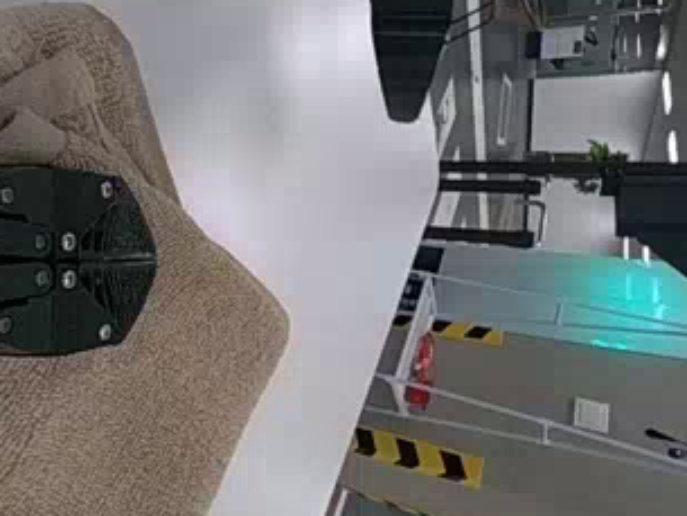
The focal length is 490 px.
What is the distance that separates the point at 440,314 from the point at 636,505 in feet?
3.520

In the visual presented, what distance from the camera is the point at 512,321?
2.326 meters

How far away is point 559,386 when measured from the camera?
208.8cm

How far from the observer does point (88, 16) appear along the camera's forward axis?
17.9 centimetres

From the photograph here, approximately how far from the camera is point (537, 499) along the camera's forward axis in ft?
6.125

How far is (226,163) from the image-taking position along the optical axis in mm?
287

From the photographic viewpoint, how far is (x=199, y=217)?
269 millimetres

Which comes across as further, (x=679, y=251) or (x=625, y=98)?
(x=625, y=98)

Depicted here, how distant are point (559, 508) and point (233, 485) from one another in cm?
192.3

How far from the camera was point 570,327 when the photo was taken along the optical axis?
2144mm

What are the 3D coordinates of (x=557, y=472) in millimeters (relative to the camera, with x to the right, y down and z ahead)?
(798, 803, 1867)

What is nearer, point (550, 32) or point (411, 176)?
point (411, 176)

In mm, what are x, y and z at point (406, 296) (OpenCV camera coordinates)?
(329, 204, 2625)

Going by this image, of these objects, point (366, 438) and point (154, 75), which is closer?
point (154, 75)

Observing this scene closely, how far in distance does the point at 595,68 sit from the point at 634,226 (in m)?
6.950

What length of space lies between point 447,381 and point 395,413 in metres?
0.292

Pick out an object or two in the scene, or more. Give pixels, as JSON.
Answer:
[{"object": "towel", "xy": [206, 336]}]

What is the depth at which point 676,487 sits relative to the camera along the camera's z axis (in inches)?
68.66
